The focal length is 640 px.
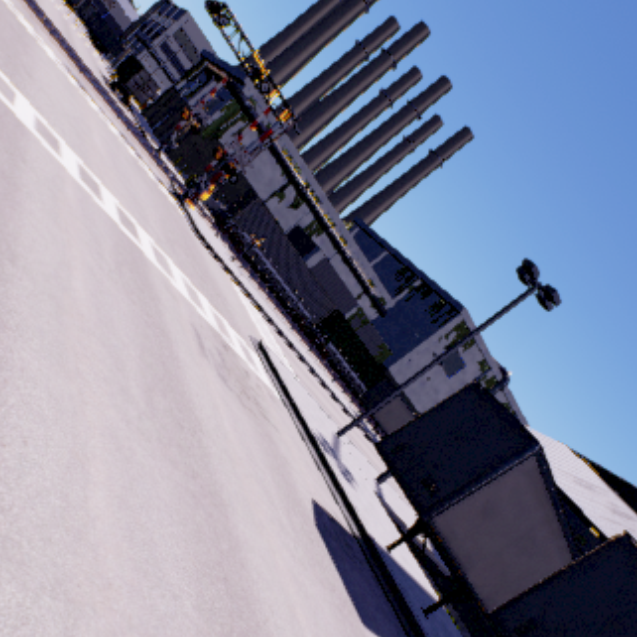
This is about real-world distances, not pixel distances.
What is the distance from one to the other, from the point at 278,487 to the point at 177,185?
3767cm

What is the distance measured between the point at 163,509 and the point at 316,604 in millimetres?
3554

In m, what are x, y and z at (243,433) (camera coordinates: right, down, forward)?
(-1.52, 2.35, 12.48)

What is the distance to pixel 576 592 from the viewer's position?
34.4 ft

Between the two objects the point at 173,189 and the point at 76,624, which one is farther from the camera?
the point at 173,189

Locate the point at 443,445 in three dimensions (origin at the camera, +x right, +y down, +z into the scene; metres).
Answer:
(2.78, 2.88, 13.95)

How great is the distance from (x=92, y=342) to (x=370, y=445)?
121 ft

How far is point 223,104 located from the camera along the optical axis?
65180 mm

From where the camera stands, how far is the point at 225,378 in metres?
14.9

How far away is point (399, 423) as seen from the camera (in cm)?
5020

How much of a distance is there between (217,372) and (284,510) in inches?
174

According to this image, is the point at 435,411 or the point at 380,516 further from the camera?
the point at 380,516

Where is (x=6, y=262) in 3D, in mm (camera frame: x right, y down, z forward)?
(-3803, -629, 7852)

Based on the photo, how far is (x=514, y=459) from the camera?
42.3 feet

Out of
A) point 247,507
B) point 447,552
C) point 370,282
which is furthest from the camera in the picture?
point 370,282

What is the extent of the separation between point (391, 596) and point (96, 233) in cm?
1026

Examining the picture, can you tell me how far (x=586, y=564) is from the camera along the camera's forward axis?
10780 mm

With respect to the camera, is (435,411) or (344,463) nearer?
(435,411)

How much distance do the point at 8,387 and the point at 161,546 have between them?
2.08 meters

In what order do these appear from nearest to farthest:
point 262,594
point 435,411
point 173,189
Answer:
point 262,594
point 435,411
point 173,189

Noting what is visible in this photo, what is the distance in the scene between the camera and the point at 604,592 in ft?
33.7

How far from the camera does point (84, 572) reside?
4.57m

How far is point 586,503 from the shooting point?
22631mm
